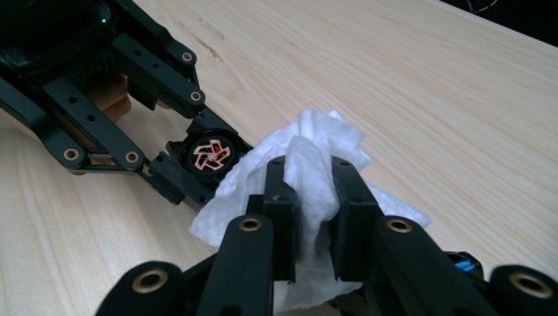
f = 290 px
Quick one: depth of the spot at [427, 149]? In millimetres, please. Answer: 223 millimetres
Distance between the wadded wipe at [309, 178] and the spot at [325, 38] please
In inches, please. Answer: 11.3 inches
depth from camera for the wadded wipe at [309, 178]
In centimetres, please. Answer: 8.1 centimetres
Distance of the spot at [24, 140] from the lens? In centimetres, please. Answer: 21.3 centimetres
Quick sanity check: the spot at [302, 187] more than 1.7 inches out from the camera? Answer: yes
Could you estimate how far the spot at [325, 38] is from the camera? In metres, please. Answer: 0.328 metres
